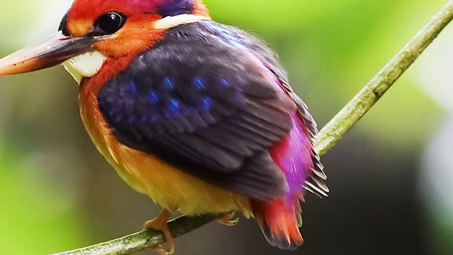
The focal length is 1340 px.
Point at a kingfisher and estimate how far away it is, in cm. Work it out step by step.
Pixel: (184, 104)
Endpoints: (70, 6), (300, 209)
Span in the image = sqrt((300 - 70)^2 + (209 - 6)^2) = 307 px
Real span ≈ 9.4 cm
Distance from the camera = focal length * real span / span in the image = 1340 * 9.4 / 307 = 41.0 cm
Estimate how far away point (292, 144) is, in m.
0.397
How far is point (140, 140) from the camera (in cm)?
40.8
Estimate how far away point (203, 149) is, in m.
0.389
